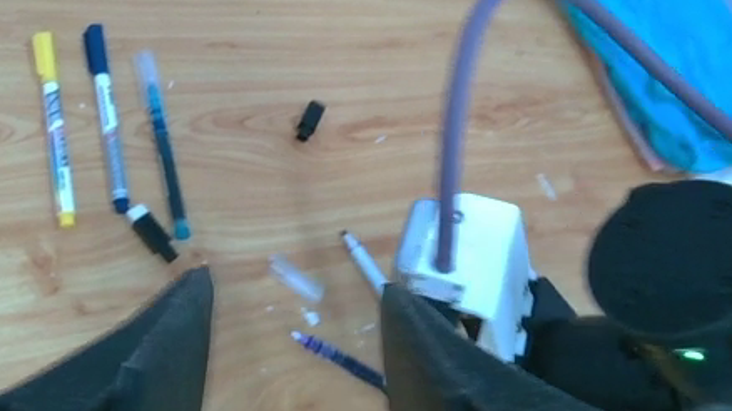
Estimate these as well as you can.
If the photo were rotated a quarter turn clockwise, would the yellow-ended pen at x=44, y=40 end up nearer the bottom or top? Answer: Top.
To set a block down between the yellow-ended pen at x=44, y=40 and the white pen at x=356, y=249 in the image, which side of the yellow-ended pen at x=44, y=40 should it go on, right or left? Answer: Right.
